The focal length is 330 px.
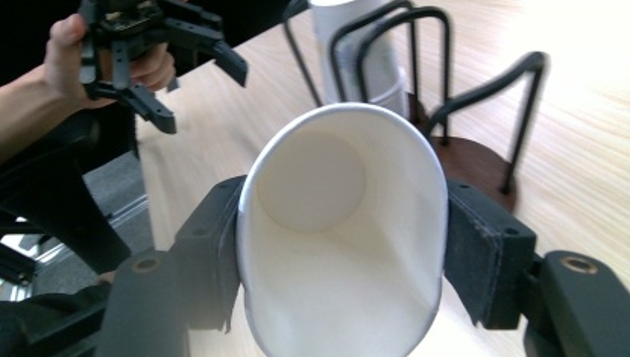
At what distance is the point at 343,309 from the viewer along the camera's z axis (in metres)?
0.099

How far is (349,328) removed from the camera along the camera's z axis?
9.4 centimetres

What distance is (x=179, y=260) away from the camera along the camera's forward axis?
6.8 cm

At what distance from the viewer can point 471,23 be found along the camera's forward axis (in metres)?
0.408

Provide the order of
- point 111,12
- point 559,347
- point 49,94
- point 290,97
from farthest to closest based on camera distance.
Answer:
point 290,97, point 49,94, point 111,12, point 559,347

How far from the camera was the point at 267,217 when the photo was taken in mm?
143

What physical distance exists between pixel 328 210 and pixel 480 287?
0.079 metres

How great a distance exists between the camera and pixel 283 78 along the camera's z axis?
448 mm

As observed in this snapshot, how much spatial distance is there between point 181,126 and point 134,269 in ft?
1.348

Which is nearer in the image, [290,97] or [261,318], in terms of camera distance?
[261,318]

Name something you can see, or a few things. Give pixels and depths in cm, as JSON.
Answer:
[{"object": "rack", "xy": [477, 96], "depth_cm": 13.8}, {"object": "sharply focused cup", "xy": [336, 248], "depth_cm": 13.4}]

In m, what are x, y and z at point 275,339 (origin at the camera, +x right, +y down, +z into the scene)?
(-0.010, 0.041, 0.084)

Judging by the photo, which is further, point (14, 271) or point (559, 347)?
point (14, 271)

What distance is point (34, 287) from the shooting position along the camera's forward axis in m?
1.247

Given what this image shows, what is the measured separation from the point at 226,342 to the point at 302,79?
31.9cm

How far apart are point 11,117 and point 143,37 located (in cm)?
17.4

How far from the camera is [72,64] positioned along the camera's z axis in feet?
0.919

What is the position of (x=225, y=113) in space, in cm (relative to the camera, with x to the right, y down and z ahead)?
(-11.6, -8.5, 42.8)
